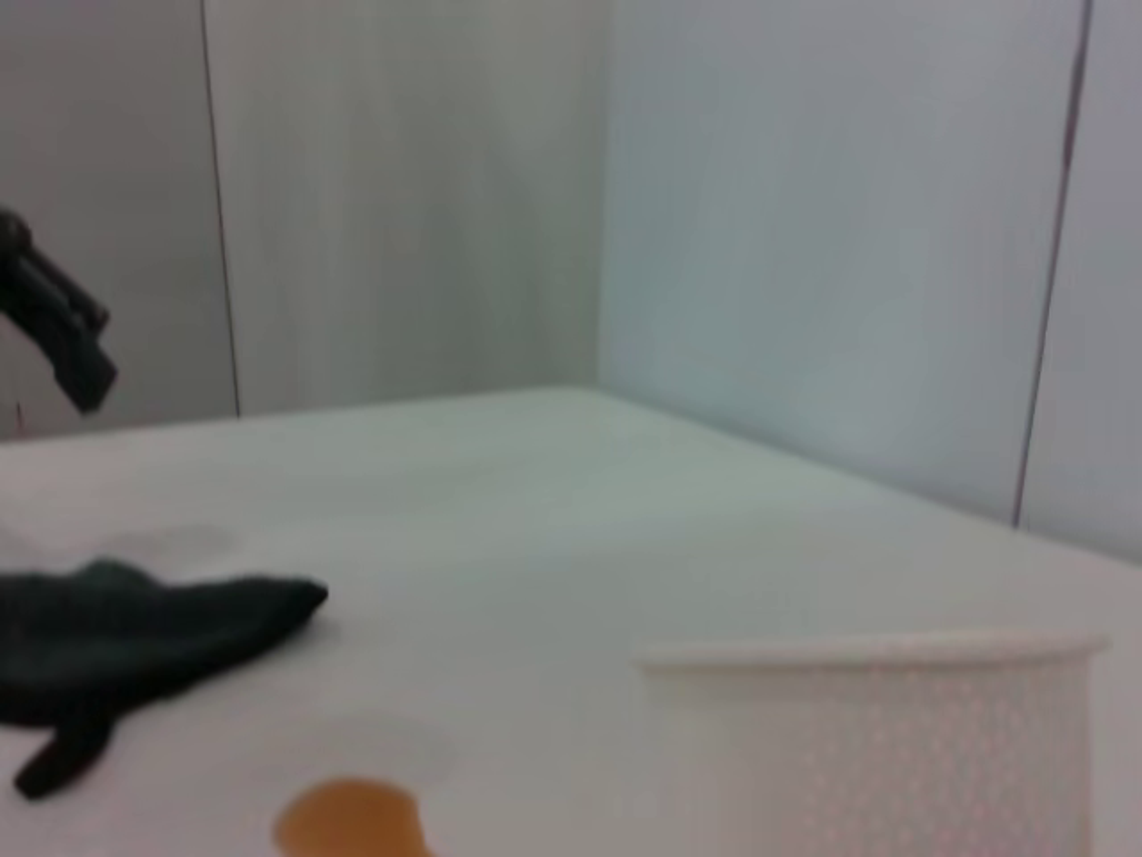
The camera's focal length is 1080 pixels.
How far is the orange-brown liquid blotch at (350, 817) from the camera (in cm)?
30.3
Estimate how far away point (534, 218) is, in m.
0.94
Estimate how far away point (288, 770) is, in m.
0.33
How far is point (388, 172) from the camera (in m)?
1.14
